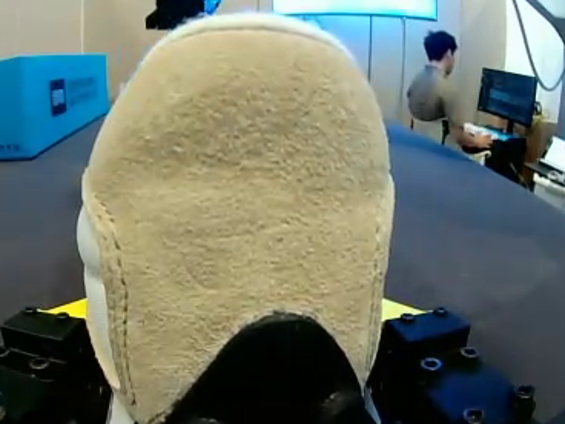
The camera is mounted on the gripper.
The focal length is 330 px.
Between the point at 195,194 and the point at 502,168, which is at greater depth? point at 502,168
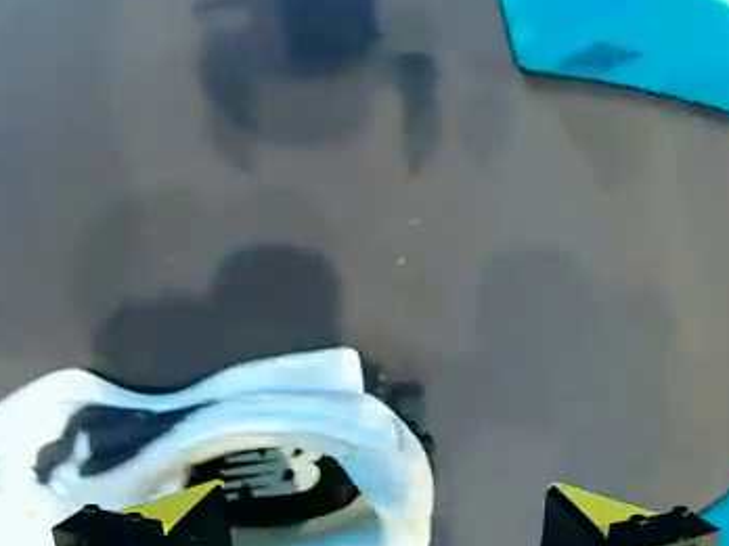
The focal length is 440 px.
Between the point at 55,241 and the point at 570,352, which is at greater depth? point at 570,352
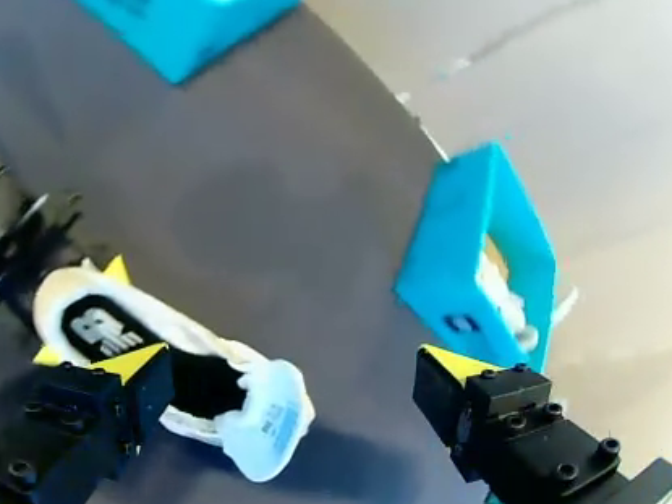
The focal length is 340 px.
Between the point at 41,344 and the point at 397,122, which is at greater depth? point at 397,122
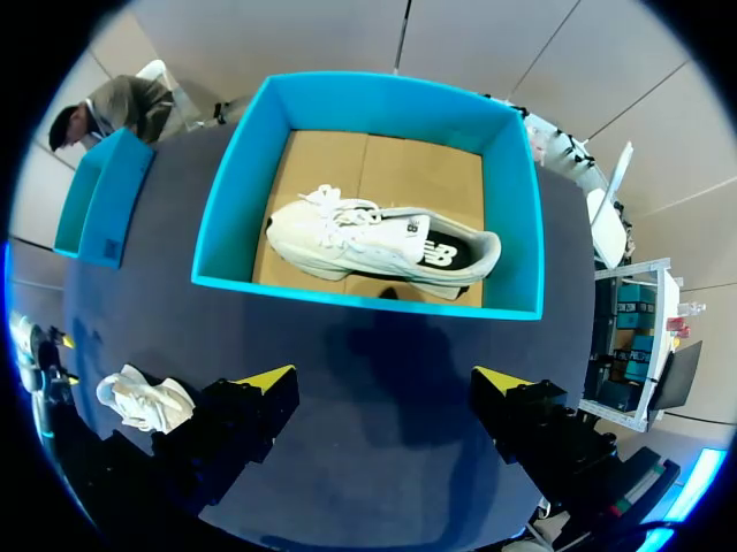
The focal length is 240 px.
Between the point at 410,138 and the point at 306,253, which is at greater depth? point at 410,138
